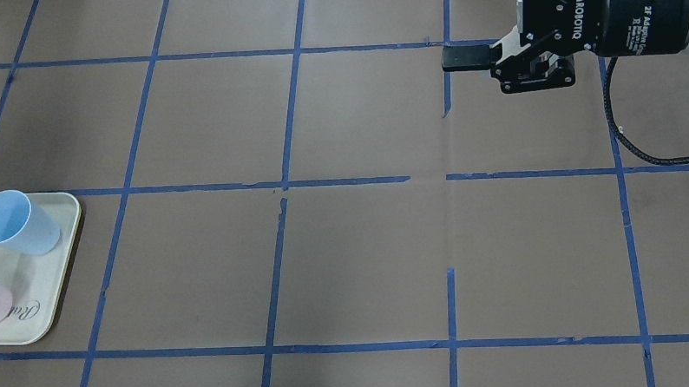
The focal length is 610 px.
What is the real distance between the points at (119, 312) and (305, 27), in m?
0.521
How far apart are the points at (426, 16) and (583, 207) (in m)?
0.412
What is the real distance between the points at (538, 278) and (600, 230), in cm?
11.3
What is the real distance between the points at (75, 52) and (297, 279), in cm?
57.8
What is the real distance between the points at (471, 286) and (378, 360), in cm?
15.4
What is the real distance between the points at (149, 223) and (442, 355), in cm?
46.4
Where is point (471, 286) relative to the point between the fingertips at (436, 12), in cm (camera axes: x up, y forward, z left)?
-26.1, 37.1, -4.8
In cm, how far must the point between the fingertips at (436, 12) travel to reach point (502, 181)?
45.8
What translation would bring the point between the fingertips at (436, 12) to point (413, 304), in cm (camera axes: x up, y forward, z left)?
-28.3, 36.6, 3.0
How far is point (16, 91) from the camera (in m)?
0.989
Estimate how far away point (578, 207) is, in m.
0.859
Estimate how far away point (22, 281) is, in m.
0.850
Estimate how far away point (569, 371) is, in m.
0.767
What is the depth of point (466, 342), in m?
0.783
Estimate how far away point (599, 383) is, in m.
0.760
